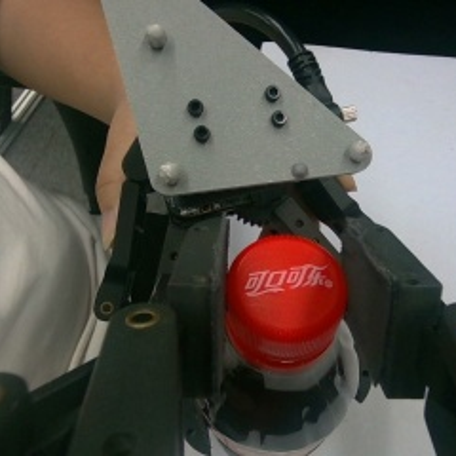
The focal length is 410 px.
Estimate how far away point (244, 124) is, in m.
0.13
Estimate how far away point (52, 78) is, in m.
0.32
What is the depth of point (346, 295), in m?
0.10
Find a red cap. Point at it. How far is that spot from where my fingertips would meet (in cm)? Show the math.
Where the fingertips would meet: pixel (280, 251), depth ~ 11.2 cm
Red cap: pixel (285, 299), depth ~ 9.4 cm
Forward = object depth - fingertip depth = 9.4 - 11.2 = -1.8 cm
Right of the fingertips ~ 0.0 cm
Down from the fingertips ~ 1.0 cm
Distance = sqrt(forward**2 + right**2 + down**2) = sqrt((-1.8)**2 + 0.0**2 + 1.0**2) = 2.1 cm
